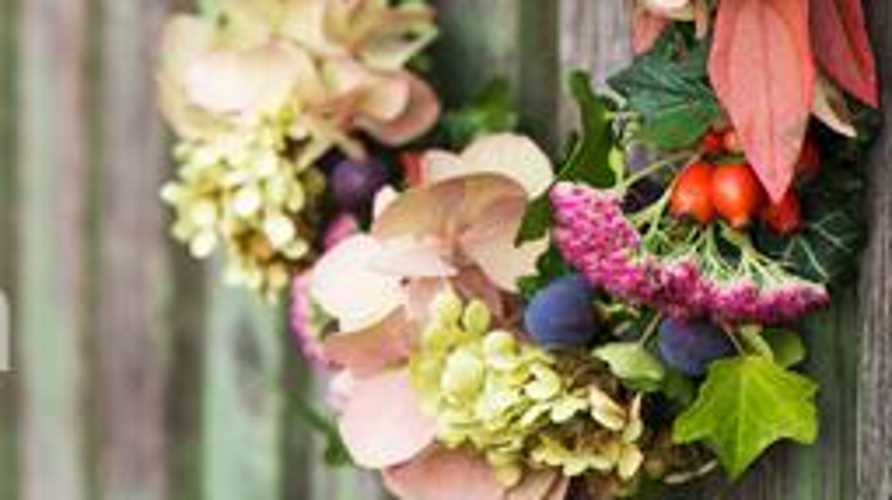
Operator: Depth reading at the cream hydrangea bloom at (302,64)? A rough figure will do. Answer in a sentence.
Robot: That's 790 millimeters.
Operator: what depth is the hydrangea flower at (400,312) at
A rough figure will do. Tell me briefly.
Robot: Looks like 748 millimeters.
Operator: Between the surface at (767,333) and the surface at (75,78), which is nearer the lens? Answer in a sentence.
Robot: The surface at (767,333) is nearer the lens.
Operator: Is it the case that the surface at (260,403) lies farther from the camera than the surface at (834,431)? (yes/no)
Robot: Yes.
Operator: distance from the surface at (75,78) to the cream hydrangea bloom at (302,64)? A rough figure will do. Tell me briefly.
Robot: About 200 millimeters apart.
